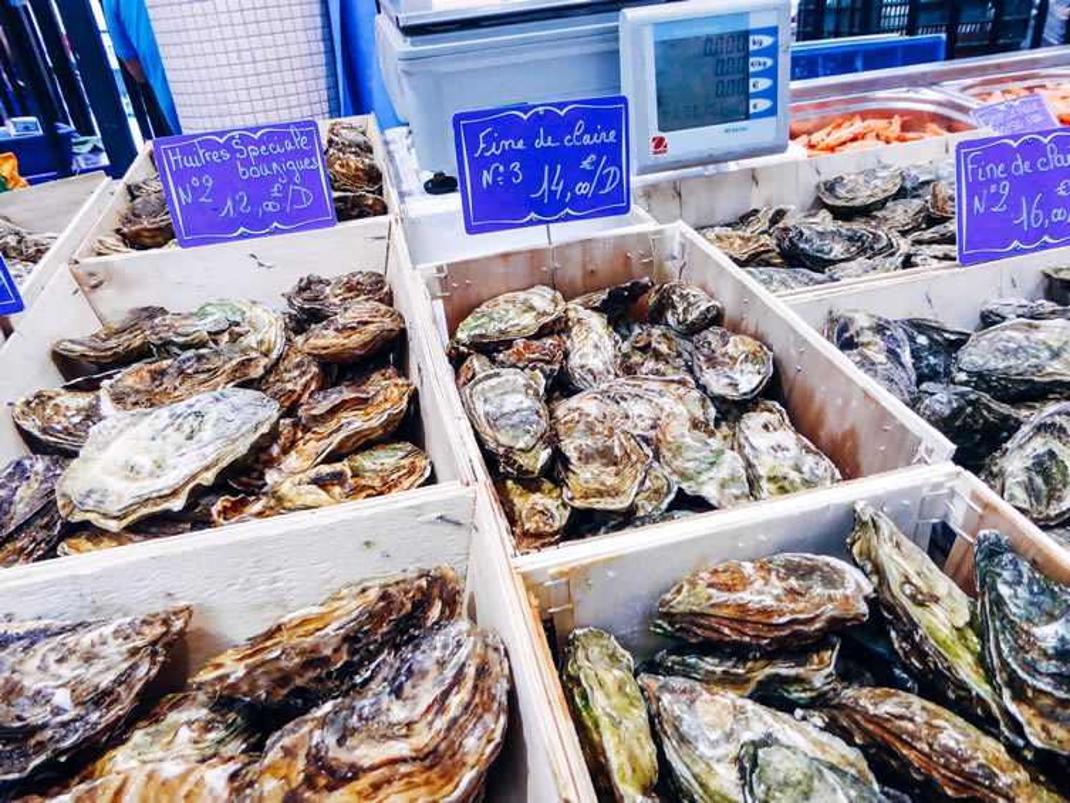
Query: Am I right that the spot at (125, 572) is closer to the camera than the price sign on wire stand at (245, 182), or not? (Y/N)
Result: Y
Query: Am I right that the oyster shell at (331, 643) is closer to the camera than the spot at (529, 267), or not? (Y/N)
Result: Y
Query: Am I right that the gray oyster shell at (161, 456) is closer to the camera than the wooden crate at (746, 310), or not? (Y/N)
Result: Y
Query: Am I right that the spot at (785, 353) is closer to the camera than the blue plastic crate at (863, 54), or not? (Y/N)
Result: Y
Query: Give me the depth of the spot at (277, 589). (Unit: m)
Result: Roughly 0.416 meters from the viewpoint.
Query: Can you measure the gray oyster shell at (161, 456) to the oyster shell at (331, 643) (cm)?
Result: Around 16.6 centimeters, point to point.
